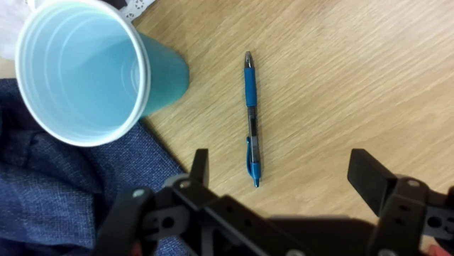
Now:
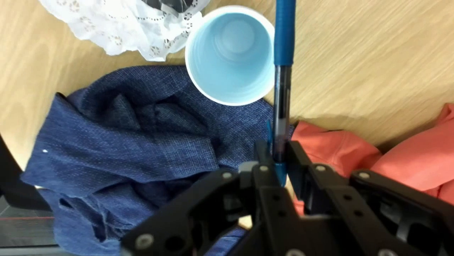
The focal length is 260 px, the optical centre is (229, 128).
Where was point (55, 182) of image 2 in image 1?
out of view
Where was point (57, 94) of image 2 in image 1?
out of view
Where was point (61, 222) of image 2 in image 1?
out of view
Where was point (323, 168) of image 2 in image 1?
on the gripper
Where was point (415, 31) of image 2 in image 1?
[387, 126]
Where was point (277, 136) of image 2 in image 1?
moved
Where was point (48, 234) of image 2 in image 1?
out of view
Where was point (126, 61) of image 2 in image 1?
hidden
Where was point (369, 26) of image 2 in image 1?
[325, 105]
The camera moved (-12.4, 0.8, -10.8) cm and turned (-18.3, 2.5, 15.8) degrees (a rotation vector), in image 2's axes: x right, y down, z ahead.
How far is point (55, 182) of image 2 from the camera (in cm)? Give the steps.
Match in image 1: out of view, so can't triangulate
Estimated depth: about 43.3 cm
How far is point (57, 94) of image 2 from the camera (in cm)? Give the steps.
Match in image 1: out of view, so can't triangulate
Estimated depth: about 39.2 cm
